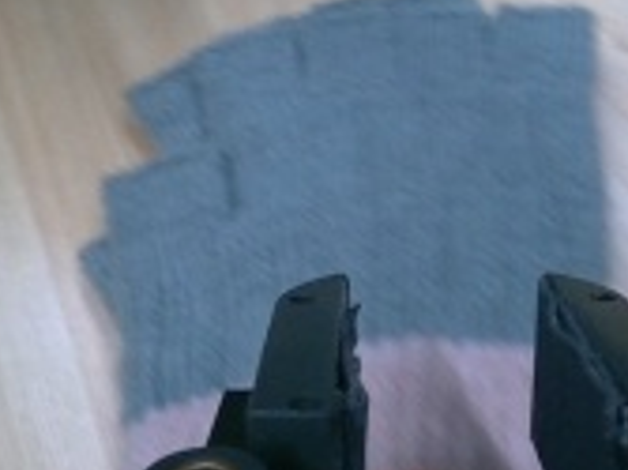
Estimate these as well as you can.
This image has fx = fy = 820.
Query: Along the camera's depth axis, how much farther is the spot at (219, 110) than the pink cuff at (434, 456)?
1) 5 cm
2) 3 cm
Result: 1
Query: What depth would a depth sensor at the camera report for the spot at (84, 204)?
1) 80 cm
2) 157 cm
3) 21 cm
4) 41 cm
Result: 3
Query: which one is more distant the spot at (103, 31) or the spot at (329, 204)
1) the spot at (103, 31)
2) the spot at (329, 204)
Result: 1
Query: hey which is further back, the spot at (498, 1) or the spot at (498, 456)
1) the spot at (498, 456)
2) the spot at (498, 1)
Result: 2
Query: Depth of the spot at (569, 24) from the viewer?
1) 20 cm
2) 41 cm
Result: 1
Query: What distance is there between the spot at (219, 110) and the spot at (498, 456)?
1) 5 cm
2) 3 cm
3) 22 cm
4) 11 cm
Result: 4
